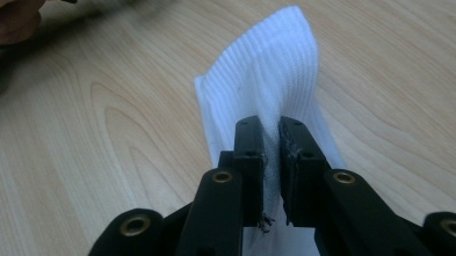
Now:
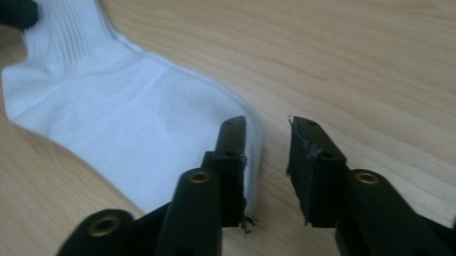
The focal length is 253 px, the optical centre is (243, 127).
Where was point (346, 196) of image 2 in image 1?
on the gripper
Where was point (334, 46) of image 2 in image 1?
out of view
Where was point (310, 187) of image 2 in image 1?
on the gripper
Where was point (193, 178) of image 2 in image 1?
on the gripper
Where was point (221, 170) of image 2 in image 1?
on the gripper
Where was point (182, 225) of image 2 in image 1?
on the gripper
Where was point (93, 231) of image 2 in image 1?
on the gripper
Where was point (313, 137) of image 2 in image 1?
on the gripper
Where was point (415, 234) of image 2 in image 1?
on the gripper
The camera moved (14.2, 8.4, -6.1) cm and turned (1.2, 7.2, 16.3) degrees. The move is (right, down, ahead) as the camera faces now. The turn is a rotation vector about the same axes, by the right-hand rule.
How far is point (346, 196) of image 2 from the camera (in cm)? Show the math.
Match in image 1: it moves with the camera, so can't triangulate
Depth by eye: about 6.8 cm
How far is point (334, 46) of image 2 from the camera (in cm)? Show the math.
Match in image 1: out of view, so can't triangulate
Depth by eye: about 17.8 cm
